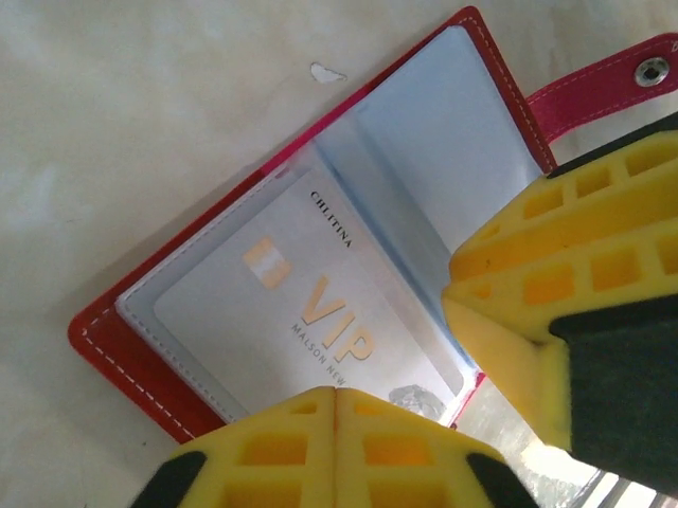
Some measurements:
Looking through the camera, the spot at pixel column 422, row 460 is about 7.0 centimeters away.
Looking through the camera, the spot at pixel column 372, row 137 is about 12.4 centimeters away.
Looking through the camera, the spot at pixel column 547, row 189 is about 10.8 centimeters away.
